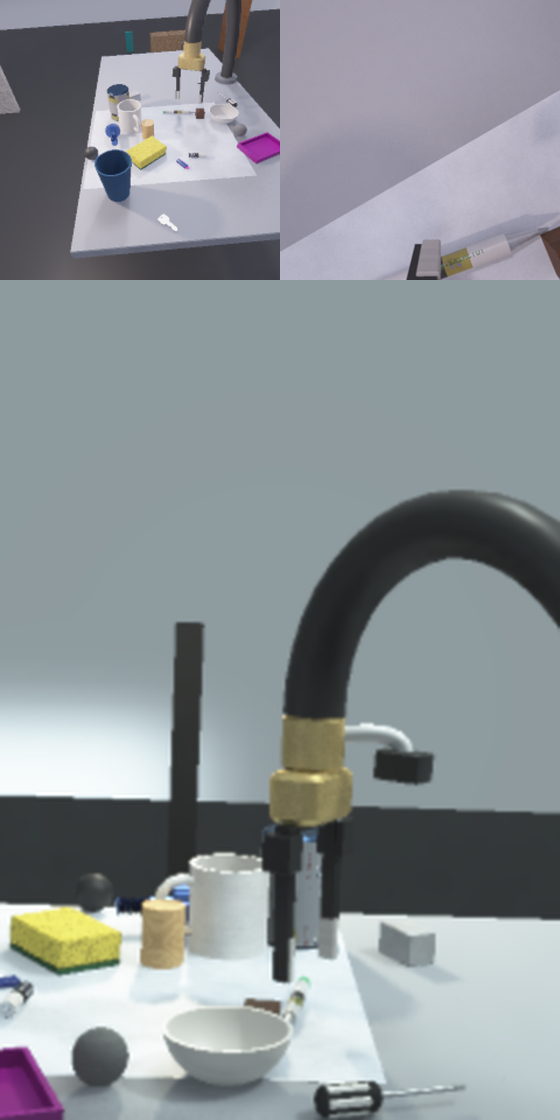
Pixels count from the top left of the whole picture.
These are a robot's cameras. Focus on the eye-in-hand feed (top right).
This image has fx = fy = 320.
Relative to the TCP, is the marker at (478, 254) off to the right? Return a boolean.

false

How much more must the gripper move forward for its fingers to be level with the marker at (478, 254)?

approx. 3.4 cm

